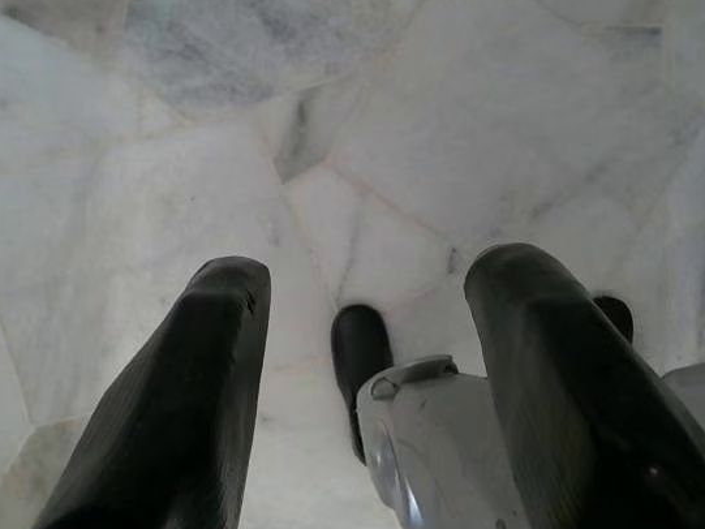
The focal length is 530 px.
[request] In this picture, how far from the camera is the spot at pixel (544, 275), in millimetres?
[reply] I'd say 86 mm.
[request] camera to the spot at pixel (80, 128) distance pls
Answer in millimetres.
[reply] 616 mm or so.
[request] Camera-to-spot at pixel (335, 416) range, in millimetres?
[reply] About 650 mm from the camera.
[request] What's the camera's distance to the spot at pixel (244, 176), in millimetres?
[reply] 631 mm from the camera.
